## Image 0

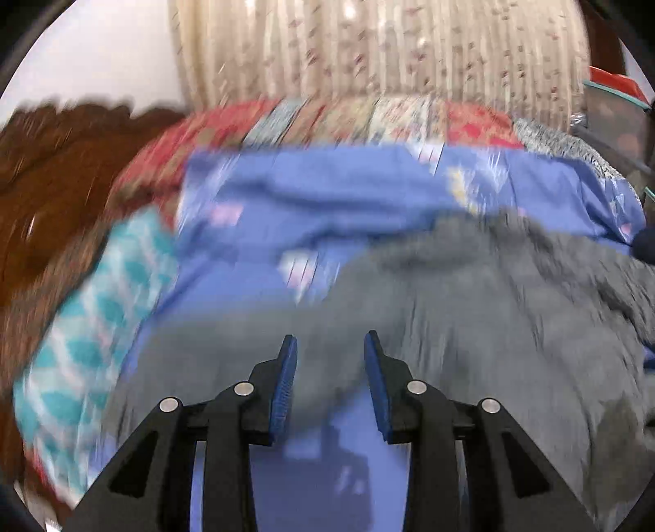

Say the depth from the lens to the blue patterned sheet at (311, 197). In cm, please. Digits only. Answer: 45
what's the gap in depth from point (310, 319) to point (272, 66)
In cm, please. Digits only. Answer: 54
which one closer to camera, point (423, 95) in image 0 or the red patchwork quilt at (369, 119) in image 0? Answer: red patchwork quilt at (369, 119) in image 0
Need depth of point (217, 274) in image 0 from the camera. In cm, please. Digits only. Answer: 44
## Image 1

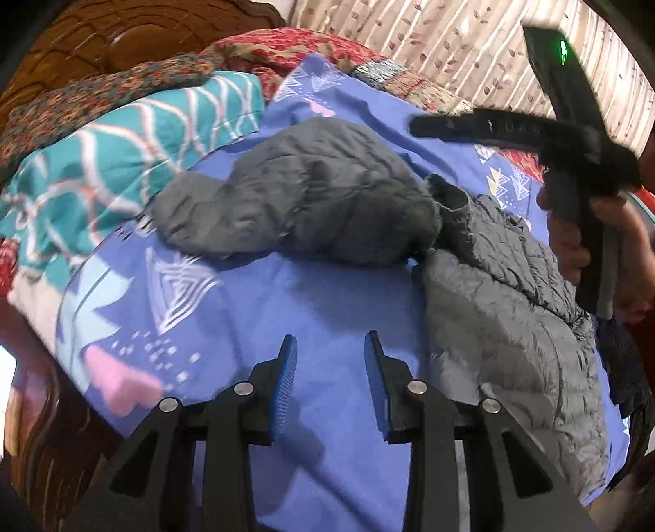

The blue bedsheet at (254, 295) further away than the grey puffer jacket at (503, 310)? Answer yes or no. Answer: No
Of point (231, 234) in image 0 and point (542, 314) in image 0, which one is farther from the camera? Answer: point (231, 234) in image 0
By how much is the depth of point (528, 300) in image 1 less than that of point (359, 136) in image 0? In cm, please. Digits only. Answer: 14
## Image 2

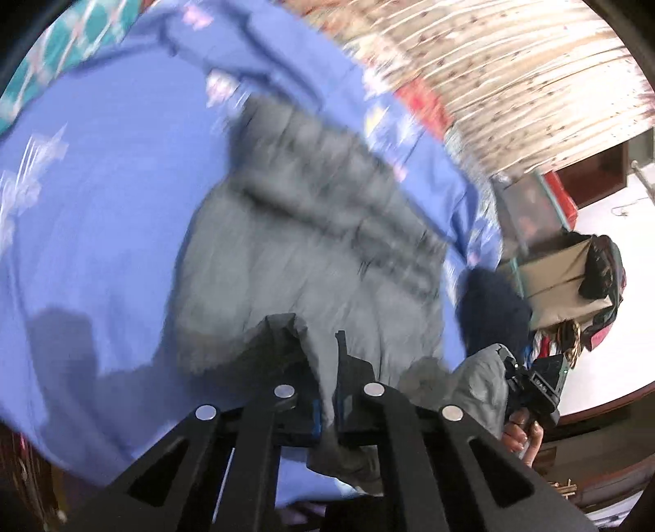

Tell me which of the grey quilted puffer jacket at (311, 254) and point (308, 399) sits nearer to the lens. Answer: point (308, 399)
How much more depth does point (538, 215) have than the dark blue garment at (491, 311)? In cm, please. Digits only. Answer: 43
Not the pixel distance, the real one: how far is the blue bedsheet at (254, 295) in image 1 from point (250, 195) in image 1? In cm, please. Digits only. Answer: 10
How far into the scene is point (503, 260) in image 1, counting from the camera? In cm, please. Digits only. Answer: 32
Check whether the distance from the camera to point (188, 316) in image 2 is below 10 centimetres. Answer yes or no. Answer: No
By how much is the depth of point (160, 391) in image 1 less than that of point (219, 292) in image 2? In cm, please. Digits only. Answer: 6
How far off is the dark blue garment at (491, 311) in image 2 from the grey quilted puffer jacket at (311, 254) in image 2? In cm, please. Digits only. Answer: 59
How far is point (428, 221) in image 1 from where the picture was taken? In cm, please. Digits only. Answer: 25
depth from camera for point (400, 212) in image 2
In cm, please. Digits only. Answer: 41
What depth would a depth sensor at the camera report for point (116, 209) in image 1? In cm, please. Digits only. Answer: 20
